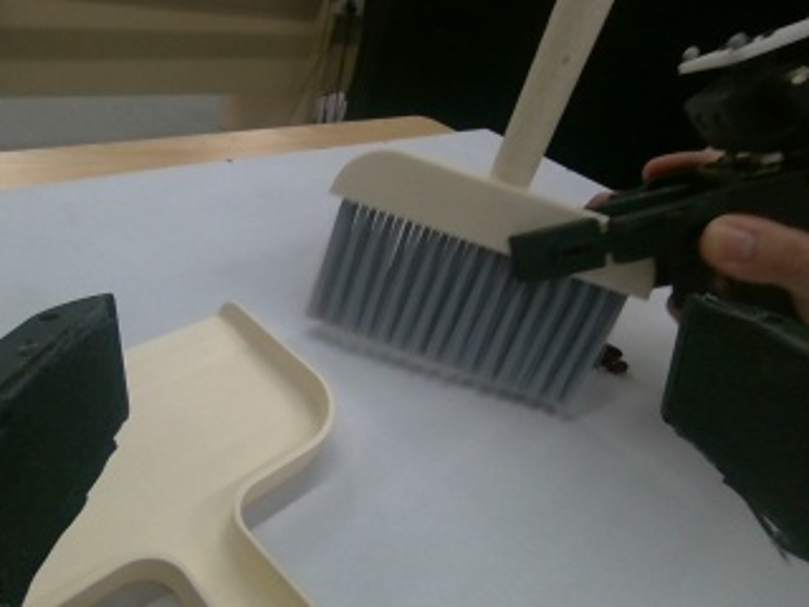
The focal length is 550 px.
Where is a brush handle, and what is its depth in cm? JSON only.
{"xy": [549, 97], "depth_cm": 24.4}
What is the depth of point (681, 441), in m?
0.295
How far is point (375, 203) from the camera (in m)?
0.266
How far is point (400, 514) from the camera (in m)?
0.224
